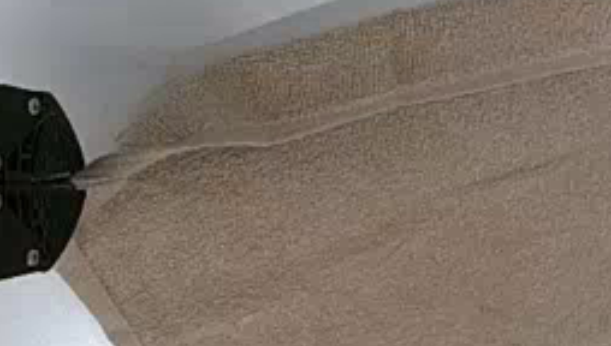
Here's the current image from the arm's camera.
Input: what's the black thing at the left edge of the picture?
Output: the robot's gripper
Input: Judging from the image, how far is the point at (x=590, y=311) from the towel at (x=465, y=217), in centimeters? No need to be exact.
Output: 13
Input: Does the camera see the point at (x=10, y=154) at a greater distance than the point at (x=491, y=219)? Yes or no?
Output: No.
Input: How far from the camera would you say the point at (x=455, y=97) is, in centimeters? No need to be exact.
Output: 27
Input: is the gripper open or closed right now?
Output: it looks closed, with its jaws pinched together.
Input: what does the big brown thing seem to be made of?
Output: it looks like a soft, fuzzy fabric such as terry cloth.
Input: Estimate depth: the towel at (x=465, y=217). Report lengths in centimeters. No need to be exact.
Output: 31
